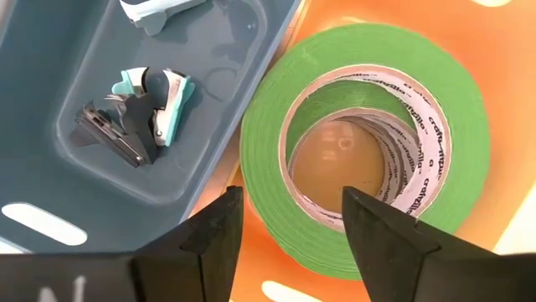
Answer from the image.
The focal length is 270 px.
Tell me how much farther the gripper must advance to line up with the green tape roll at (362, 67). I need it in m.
Measured along the approach axis, the fingertips are short of the green tape roll at (362, 67) by 0.041 m.
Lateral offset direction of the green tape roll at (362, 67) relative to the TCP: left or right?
In the photo, the green tape roll at (362, 67) is found to the right of the gripper.
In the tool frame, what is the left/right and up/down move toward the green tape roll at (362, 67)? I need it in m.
The alignment correction needed for the green tape roll at (362, 67) in the gripper's frame is 0.034 m to the right and 0.050 m up.
